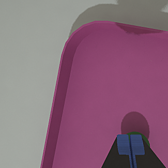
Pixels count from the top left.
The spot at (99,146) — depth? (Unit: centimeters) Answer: 25 cm
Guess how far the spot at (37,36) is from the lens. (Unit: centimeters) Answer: 28 cm
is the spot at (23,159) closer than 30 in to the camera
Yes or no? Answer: yes
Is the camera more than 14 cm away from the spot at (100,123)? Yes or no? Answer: yes
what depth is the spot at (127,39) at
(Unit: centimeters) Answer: 23 cm
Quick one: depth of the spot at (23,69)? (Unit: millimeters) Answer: 288 mm
